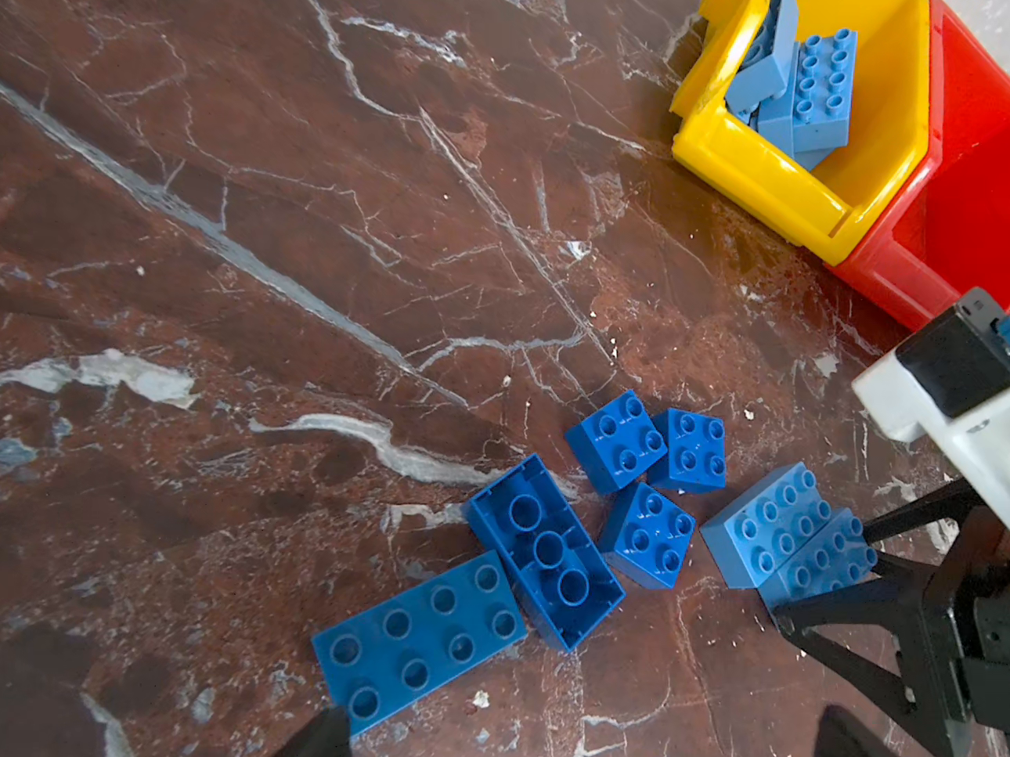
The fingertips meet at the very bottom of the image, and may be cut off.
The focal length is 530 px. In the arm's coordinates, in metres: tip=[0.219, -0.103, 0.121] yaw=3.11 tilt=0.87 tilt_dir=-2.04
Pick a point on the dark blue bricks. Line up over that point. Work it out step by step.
Dark blue bricks: pixel (546, 549)
Spot straight below the gripper: (449, 685)
Gap right in the picture ≈ 0.035 m
Gap up in the picture ≈ 0.043 m
Picture right, in the arm's axes = (cos(yaw), sin(yaw)) = (cos(3.11), sin(3.11)) = (-1.000, 0.032)
Picture up, in the arm's axes = (-sin(yaw), cos(yaw)) = (-0.032, -1.000)
Move = gap right × picture right + gap up × picture up = 0.035 × (-1.000, 0.032) + 0.043 × (-0.032, -1.000) = (-0.036, -0.042) m
Target = tip + move = (0.219, -0.103) + (-0.036, -0.042) = (0.183, -0.145) m
Length of the move = √((-0.036)² + (-0.042)²) = 0.055 m
Lined up before the move (within 0.02 m)? 0.055 ≥ 0.02, so no
